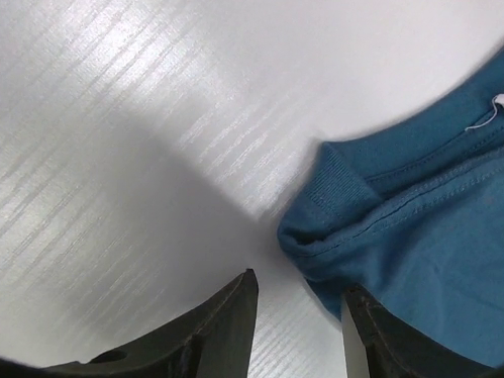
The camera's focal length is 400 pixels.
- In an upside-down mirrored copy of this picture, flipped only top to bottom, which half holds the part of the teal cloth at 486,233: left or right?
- right
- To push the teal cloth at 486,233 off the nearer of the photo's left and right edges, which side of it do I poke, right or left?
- left
